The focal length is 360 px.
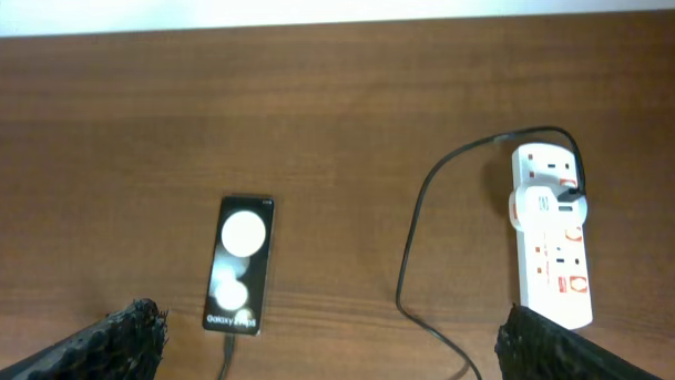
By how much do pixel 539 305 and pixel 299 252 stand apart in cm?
27.4

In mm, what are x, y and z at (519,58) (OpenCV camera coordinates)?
(254, -184, 500)

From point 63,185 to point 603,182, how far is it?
28.26 inches

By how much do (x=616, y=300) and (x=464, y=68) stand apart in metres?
0.34

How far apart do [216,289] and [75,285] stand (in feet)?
0.63

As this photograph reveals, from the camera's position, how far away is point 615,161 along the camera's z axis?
0.45m

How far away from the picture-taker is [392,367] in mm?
401

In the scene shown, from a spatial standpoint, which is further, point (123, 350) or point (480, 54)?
point (480, 54)

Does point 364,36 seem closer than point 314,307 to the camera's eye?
No

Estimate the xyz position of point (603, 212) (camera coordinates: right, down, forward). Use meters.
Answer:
(0.321, 0.027, 0.432)

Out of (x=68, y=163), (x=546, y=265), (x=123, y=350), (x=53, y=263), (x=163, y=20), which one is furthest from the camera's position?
(x=163, y=20)

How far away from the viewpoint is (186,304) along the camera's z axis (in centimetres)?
43.9

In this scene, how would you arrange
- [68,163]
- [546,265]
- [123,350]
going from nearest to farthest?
[123,350]
[546,265]
[68,163]

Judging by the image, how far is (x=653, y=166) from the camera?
443mm

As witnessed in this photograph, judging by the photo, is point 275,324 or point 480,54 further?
point 480,54

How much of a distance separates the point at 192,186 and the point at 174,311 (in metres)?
0.16

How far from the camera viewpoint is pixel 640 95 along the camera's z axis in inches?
18.51

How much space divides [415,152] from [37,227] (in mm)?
524

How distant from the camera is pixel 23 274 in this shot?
1.535 ft

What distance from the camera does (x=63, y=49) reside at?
0.57 m

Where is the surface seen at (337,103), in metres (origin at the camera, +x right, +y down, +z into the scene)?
(0.000, -0.121, 0.502)

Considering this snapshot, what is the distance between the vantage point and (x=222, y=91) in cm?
52.4

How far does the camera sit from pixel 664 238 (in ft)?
1.37
